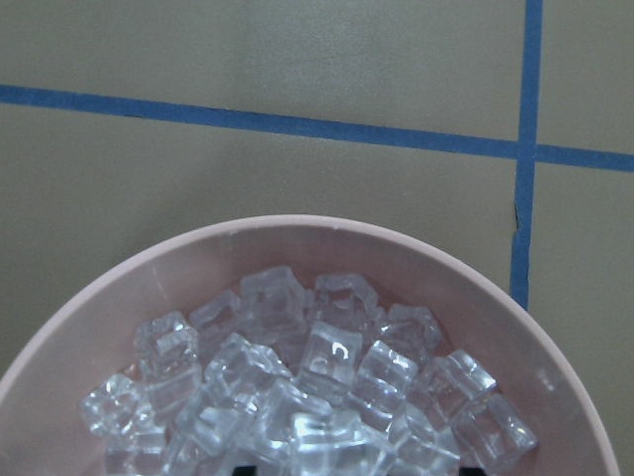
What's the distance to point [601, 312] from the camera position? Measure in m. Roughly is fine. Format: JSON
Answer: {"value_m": 0.24}
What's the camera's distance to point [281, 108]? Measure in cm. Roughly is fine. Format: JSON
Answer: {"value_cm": 25}
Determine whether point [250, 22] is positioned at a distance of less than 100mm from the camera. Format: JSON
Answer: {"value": false}
